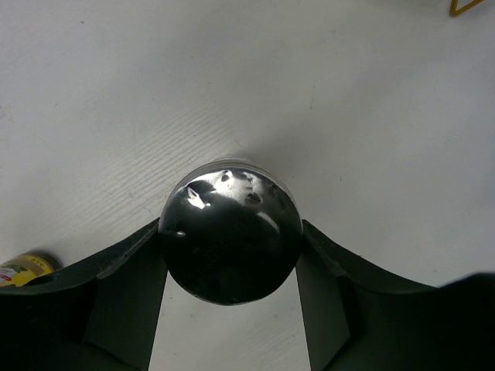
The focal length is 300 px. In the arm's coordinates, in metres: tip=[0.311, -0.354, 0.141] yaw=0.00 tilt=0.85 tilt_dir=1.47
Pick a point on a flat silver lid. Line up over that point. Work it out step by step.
Flat silver lid: pixel (230, 236)
Where the gripper would land: (233, 224)
Gap right in the image ≈ -0.003 m
Gap up in the image ≈ 0.001 m
Image right, in the arm's axes = (cos(yaw), sin(yaw)) = (cos(0.00), sin(0.00)) = (1.000, 0.000)
Image up, in the arm's axes = (-sin(yaw), cos(yaw)) = (0.000, 1.000)
Move = gap right · image right + gap up · image up = -0.003 · (1.000, 0.000) + 0.001 · (0.000, 1.000) = (-0.003, 0.001) m
New position = tip + move = (0.311, -0.354) + (-0.003, 0.001) = (0.308, -0.353) m
Distance to move = √((-0.003)² + 0.001²) = 0.003 m
Lined up to begin with (within 0.02 m)? 0.003 < 0.02, so yes
